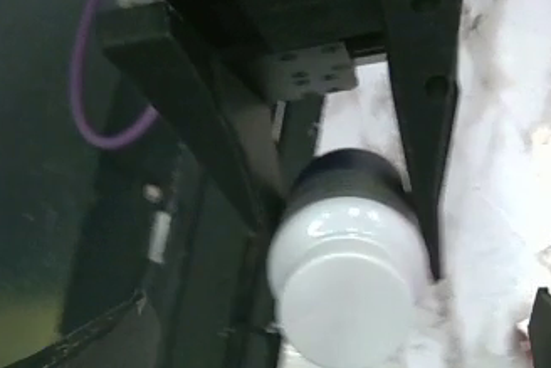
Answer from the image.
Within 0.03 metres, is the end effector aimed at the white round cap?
yes

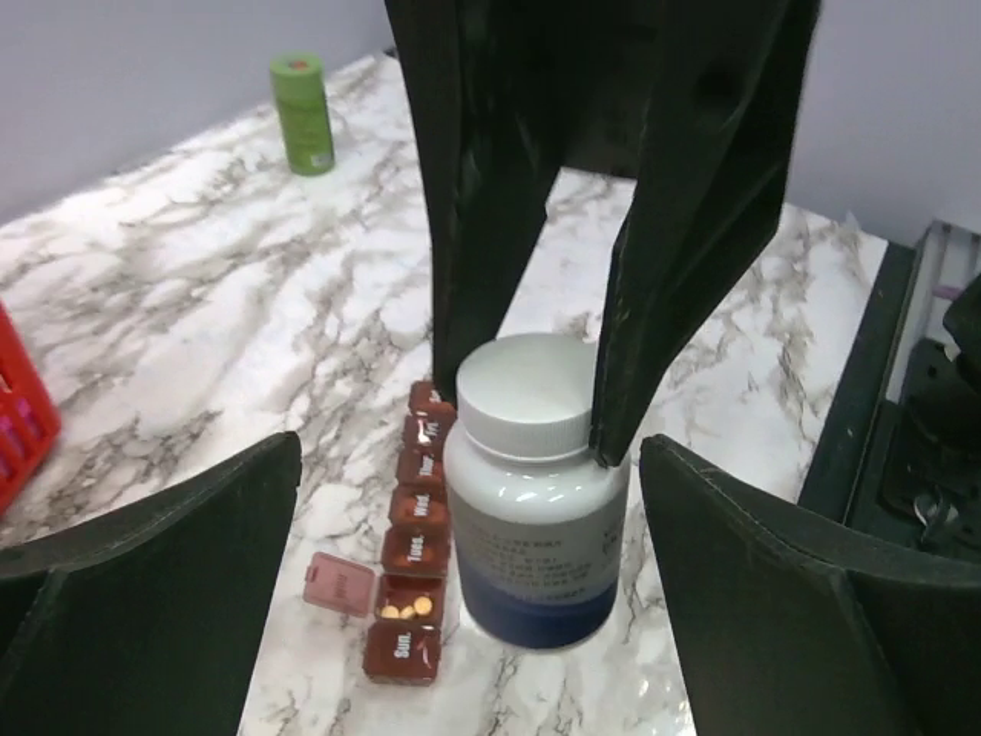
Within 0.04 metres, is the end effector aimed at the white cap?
yes

